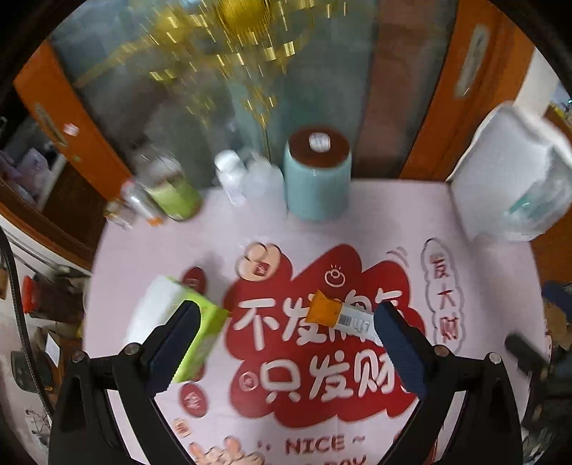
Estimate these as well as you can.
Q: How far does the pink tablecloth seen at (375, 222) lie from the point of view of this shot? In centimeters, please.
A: 37.9 centimeters
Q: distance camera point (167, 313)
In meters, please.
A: 0.236 meters
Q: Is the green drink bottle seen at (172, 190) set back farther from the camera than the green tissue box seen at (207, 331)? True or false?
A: True
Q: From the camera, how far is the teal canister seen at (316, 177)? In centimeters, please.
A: 28.7 centimeters
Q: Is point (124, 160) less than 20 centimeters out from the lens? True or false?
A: False
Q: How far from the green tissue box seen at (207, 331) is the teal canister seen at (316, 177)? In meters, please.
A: 0.256 meters
